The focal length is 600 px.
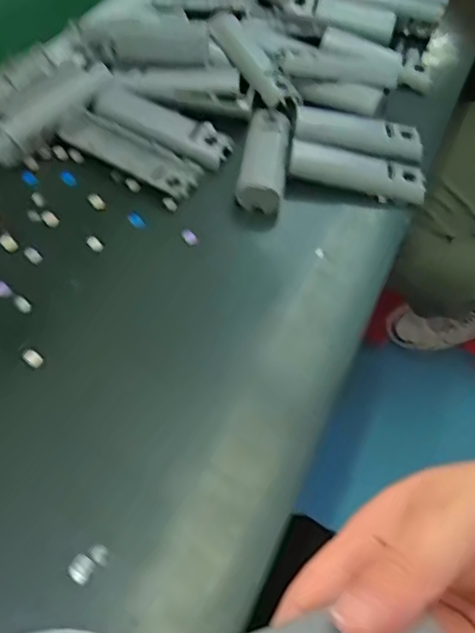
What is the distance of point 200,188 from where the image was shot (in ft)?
1.47

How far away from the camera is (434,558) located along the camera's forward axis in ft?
0.64

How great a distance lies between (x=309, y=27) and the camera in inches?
23.20

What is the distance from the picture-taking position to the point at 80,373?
34.6cm

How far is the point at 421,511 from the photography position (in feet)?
0.67

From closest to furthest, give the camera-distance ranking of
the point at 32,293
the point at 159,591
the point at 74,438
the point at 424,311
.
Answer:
the point at 159,591 < the point at 74,438 < the point at 32,293 < the point at 424,311

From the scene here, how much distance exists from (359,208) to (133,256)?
17.3 cm

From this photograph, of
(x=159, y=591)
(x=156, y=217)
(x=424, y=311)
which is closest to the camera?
(x=159, y=591)

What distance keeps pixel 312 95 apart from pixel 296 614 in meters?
0.43

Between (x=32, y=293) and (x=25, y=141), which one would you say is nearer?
(x=32, y=293)

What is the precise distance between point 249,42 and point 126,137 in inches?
6.24

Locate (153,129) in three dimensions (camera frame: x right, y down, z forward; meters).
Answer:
(-0.063, -0.140, 0.465)

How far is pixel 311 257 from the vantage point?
1.369 feet

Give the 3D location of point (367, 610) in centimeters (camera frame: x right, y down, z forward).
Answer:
(4.2, 9.4, 18.6)

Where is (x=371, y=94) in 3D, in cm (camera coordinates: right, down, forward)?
(11.4, -18.8, 52.0)

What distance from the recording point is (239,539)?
28.8 centimetres

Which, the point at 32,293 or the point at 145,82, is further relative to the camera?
the point at 145,82

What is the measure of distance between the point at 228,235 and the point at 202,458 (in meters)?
0.17

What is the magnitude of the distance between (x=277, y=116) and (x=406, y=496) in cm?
35.4

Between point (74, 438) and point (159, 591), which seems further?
point (74, 438)

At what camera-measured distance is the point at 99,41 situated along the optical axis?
523 millimetres

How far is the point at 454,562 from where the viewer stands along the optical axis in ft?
0.64

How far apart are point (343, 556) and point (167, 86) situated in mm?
399
